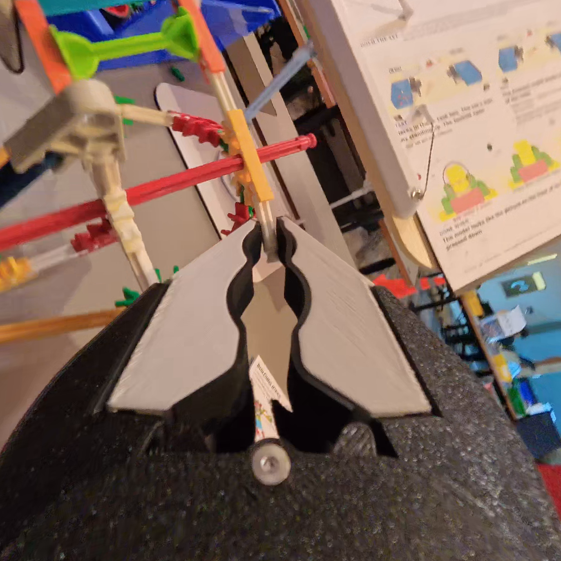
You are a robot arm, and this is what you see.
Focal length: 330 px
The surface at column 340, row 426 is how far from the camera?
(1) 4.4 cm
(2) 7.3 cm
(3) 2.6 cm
2
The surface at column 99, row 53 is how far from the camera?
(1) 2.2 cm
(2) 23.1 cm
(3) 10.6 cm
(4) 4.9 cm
3
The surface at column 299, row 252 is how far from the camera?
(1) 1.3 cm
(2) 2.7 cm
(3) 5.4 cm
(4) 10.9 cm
4
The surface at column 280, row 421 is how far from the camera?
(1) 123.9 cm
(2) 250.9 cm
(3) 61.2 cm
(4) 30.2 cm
4
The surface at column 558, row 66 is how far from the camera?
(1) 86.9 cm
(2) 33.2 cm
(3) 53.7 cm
2
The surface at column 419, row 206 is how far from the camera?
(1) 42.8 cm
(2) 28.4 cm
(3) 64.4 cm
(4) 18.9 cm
2
